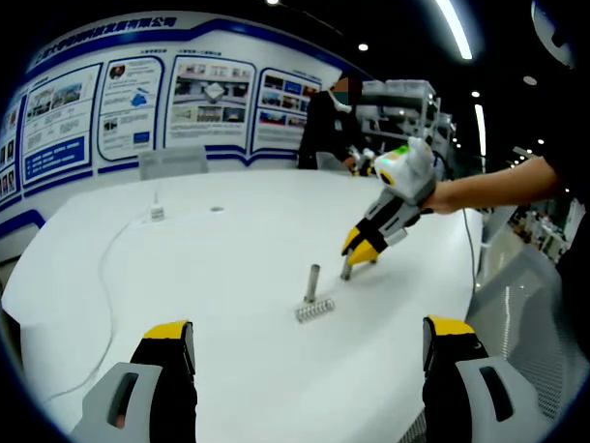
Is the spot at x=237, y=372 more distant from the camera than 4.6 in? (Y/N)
Y
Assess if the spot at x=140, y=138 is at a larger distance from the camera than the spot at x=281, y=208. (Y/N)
Y
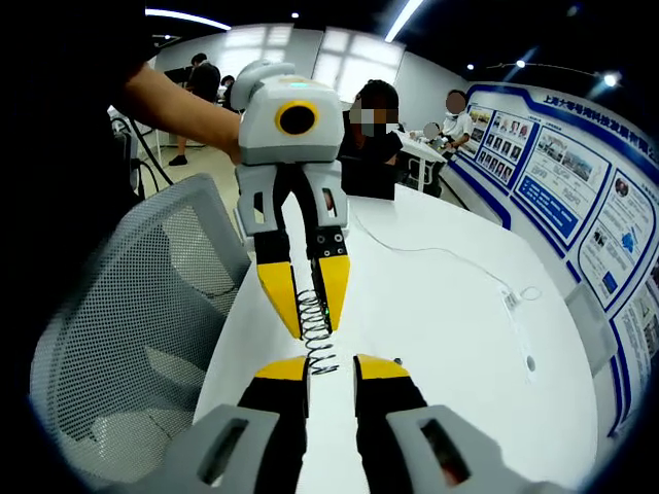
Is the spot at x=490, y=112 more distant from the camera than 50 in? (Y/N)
Y
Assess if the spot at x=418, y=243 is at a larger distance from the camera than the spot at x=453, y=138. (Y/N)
N
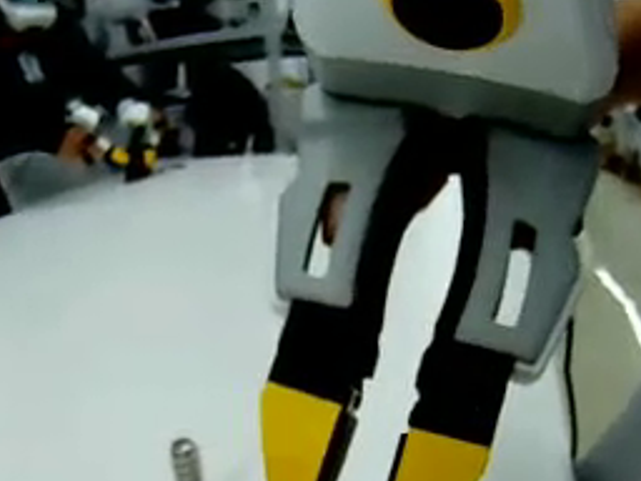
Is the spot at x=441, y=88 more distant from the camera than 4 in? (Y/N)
Y
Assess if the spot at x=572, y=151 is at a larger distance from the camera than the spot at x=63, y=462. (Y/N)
N
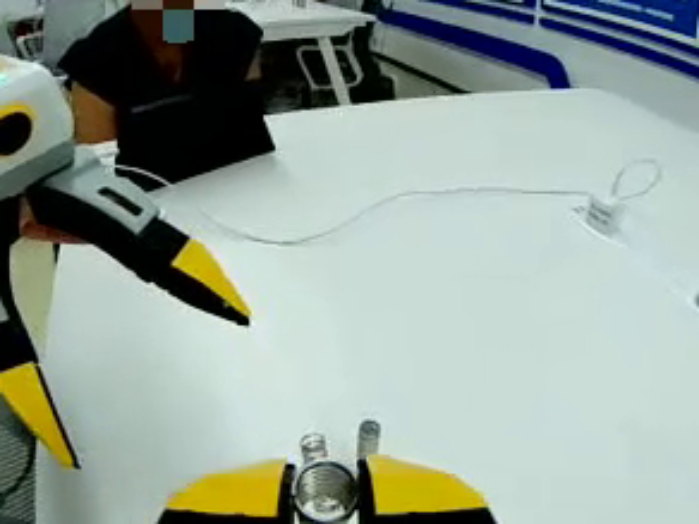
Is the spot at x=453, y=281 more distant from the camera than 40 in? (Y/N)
N
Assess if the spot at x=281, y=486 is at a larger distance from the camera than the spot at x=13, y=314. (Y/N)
N
